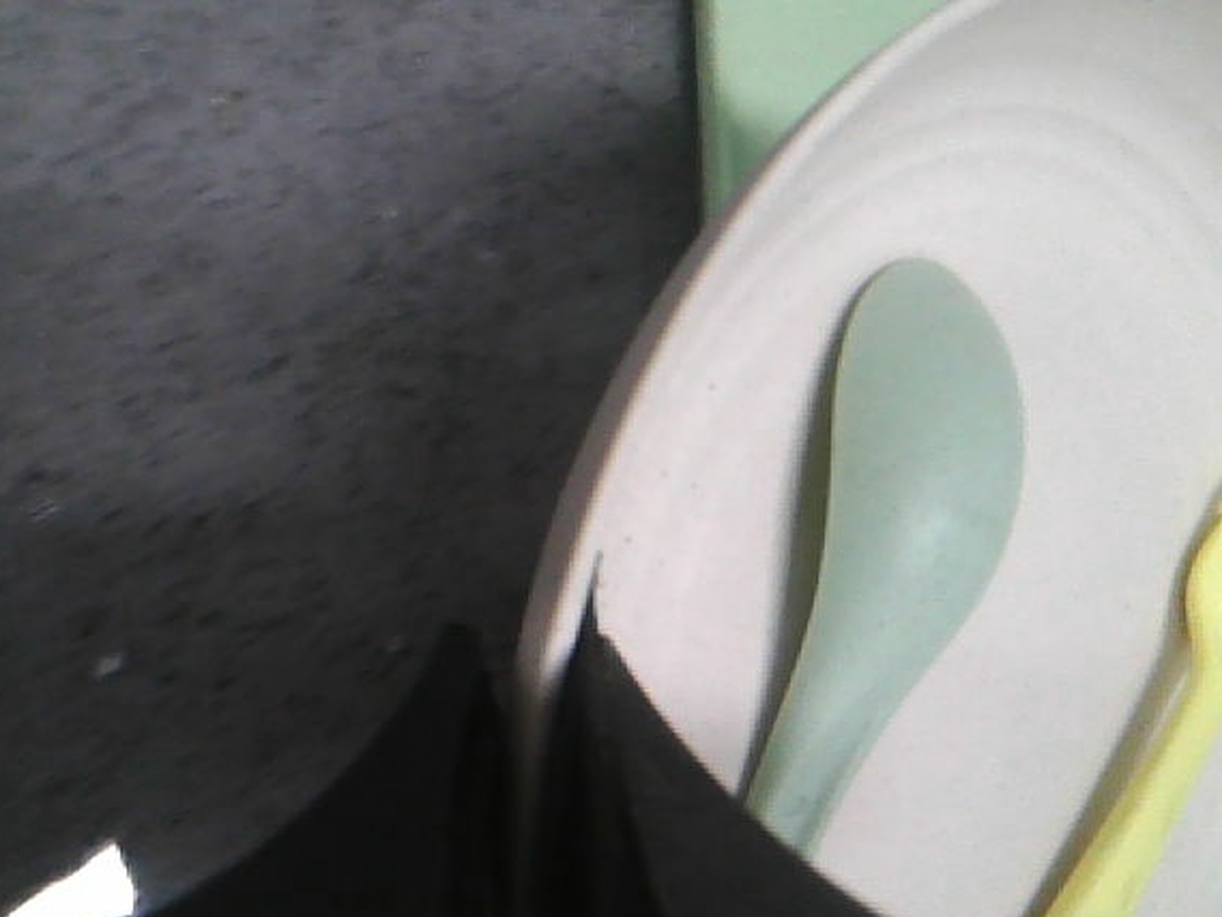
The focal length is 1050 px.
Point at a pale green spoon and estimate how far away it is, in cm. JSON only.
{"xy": [928, 398], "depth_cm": 17.8}
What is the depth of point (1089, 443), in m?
0.20
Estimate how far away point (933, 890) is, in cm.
19.6
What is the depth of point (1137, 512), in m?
0.21
